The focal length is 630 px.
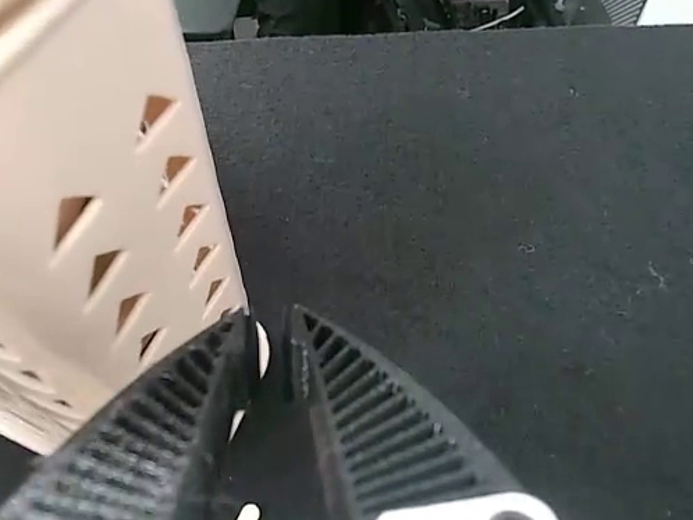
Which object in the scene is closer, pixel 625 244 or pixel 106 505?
pixel 106 505

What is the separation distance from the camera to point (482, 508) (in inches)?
3.26

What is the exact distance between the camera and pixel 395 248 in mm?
260

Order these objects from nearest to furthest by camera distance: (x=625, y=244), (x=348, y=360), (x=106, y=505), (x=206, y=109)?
1. (x=106, y=505)
2. (x=348, y=360)
3. (x=625, y=244)
4. (x=206, y=109)

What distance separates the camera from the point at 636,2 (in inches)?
45.01

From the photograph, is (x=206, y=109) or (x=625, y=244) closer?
(x=625, y=244)

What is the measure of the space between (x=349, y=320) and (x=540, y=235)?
0.286ft

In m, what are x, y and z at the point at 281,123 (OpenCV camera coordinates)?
(-0.032, -0.067, 0.308)

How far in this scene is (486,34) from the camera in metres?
0.345

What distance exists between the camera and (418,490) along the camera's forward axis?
0.291 ft

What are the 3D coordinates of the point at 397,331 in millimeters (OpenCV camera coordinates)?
(19, 26, 236)

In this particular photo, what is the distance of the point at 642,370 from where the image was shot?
0.742 ft

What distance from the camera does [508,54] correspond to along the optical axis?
334 millimetres

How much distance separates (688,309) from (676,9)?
0.998 m

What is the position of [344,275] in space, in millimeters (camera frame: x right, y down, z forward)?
(-1, 6, 252)

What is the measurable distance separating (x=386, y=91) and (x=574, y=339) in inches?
6.12

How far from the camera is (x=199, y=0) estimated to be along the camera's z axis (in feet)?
1.726

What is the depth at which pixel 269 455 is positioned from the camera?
20.6 centimetres

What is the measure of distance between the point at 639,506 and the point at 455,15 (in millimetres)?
1109

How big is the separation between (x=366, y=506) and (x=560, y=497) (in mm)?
135

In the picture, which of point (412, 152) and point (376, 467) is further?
point (412, 152)

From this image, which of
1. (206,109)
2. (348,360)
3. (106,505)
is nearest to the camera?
(106,505)
